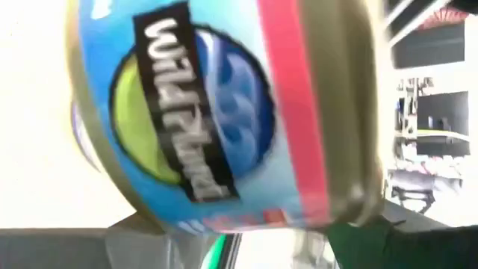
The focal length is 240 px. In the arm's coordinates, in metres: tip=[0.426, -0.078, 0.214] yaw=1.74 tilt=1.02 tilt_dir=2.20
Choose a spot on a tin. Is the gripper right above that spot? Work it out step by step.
Tin: at (216, 112)
Where the gripper would land: (69, 158)
Offset right in the picture ≈ -0.054 m, ignoring height (the point only appears right of the landing spot because of the viewpoint)
Offset up in the picture ≈ 0.022 m
Picture right, in the arm's axes = (cos(yaw), sin(yaw)) = (cos(1.74), sin(1.74)) = (-0.168, 0.986)
Picture up, in the arm's axes = (-sin(yaw), cos(yaw)) = (-0.986, -0.168)
Move = offset right * picture right + offset up * picture up = -0.054 * (-0.168, 0.986) + 0.022 * (-0.986, -0.168) = (-0.013, -0.057) m
Goal = tip + move = (0.426, -0.078) + (-0.013, -0.057) = (0.413, -0.135) m
Distance to move = sqrt((-0.013)^2 + (-0.057)^2) = 0.058 m
Lined up (within 0.02 m)? 0.058 >= 0.02, so no
